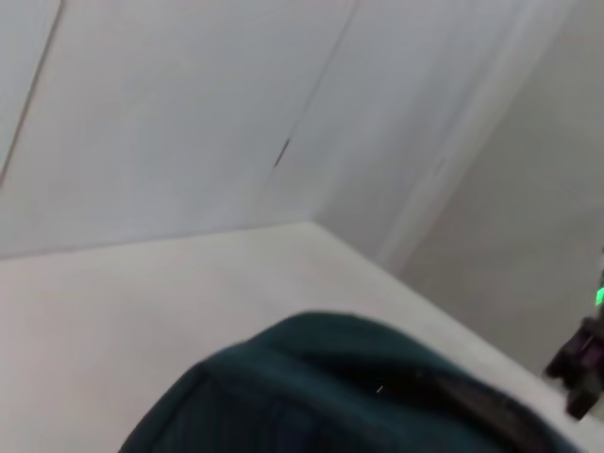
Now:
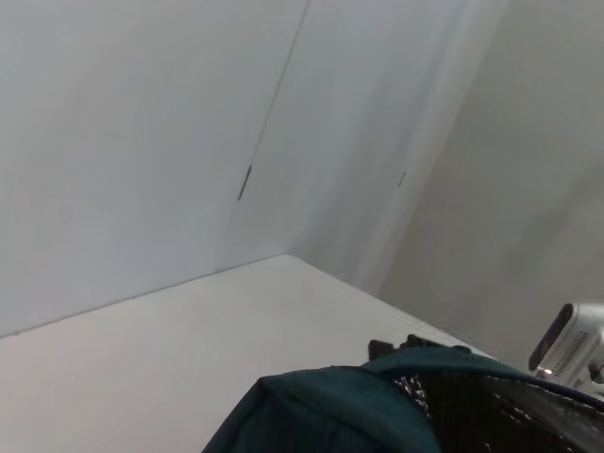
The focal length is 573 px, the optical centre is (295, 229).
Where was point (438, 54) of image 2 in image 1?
[492, 51]
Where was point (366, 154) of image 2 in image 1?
[404, 139]
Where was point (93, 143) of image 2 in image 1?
[156, 103]
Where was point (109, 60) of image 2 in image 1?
[179, 34]
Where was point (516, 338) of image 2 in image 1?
[526, 336]
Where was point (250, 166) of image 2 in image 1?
[289, 137]
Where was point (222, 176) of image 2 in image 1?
[262, 143]
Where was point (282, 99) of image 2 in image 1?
[327, 80]
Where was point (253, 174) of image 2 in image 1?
[291, 144]
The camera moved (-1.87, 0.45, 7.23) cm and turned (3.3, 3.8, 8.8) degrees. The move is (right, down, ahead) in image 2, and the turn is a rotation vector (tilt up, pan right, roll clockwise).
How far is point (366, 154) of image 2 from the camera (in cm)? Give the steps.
Match in image 1: (404, 139)
Lens distortion: small
Corrected for the turn = (404, 139) rotated by (-3.3, -3.8, -8.8) degrees = (352, 161)
Shift in x = 352 - 366 = -14 px
Pixels from centre = 352 - 295 = 57 px
Depth = (focal length · move right - pixels from centre · move ahead) / shift = (573 · (-1.87) - 57 · 7.23) / (-14) = (-1071.51 - 412.11) / (-14) = -1483.62 / (-14) = 106.0 cm
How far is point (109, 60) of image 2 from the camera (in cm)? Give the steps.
Match in image 1: (179, 34)
Lens distortion: small
Corrected for the turn = (179, 34) rotated by (-3.3, -3.8, -8.8) degrees = (115, 90)
Shift in y = 90 - 60 = 30 px
Pixels from centre = 90 - 229 = -139 px
Depth = (focal length · move down - pixels from centre · move ahead) / shift = (573 · 0.45 - (-139) · 7.23) / 30 = (257.85 - (-1004.97)) / 30 = 1262.82 / 30 = 42.1 cm
